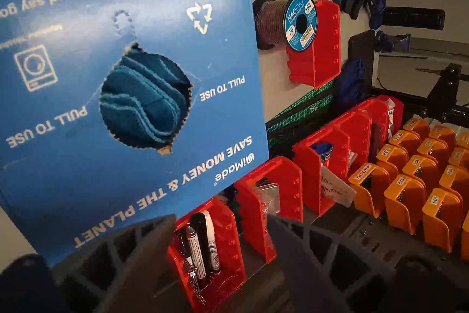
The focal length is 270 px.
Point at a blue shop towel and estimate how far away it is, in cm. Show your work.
Location: (145, 101)
Edges: (122, 142), (168, 58)
Apparent span = sqrt((168 - 122)^2 + (142 - 58)^2) = 96 px
Actual span: about 5.5 cm
Distance = focal length * actual span / apparent span = 270 * 5.5 / 96 = 15.5 cm
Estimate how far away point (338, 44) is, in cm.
54.5
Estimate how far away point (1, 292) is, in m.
0.057
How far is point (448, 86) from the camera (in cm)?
58.5
